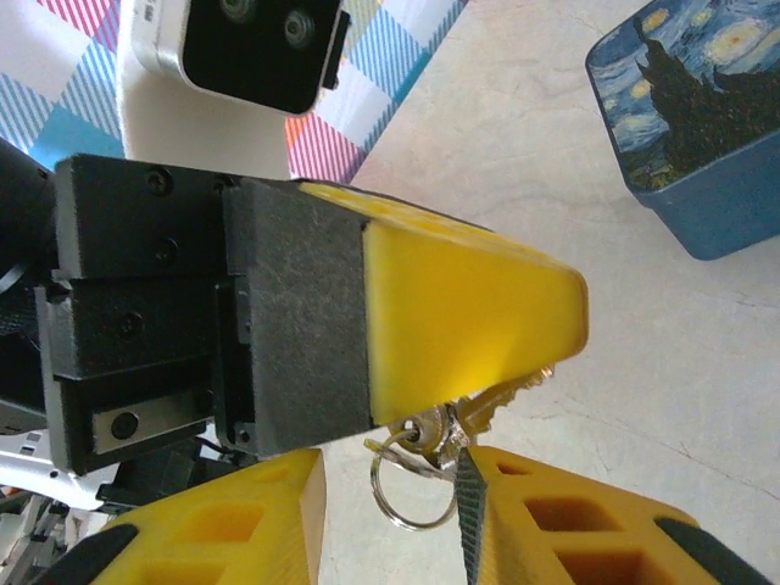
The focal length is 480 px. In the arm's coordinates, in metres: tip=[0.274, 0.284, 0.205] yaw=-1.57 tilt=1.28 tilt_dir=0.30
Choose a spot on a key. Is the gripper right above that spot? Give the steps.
Key: at (482, 412)
Spot straight below the gripper: (391, 474)
Error right in the image ≈ 0.014 m
Error up in the image ≈ 0.012 m
Image right, in the arm's axes = (cos(yaw), sin(yaw)) = (cos(-1.57), sin(-1.57)) = (0.001, -1.000)
Image up, in the arm's axes = (-sin(yaw), cos(yaw)) = (1.000, 0.001)
Move = error right * image right + error up * image up = 0.014 * (0.001, -1.000) + 0.012 * (1.000, 0.001) = (0.012, -0.014) m
Target = tip + move = (0.274, 0.284) + (0.012, -0.014) = (0.286, 0.270) m
Length of the move = sqrt(0.012^2 + (-0.014)^2) = 0.018 m
Lined up (within 0.02 m)? 0.018 < 0.02, so yes
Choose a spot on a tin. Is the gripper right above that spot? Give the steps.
Tin: at (695, 110)
Spot straight below the gripper: (391, 474)
Error right in the image ≈ 0.086 m
Error up in the image ≈ 0.169 m
Image right, in the arm's axes = (cos(yaw), sin(yaw)) = (cos(-1.57), sin(-1.57)) = (0.001, -1.000)
Image up, in the arm's axes = (-sin(yaw), cos(yaw)) = (1.000, 0.001)
Move = error right * image right + error up * image up = 0.086 * (0.001, -1.000) + 0.169 * (1.000, 0.001) = (0.169, -0.086) m
Target = tip + move = (0.274, 0.284) + (0.169, -0.086) = (0.443, 0.198) m
Length of the move = sqrt(0.169^2 + (-0.086)^2) = 0.190 m
Lined up (within 0.02 m)? 0.190 >= 0.02, so no
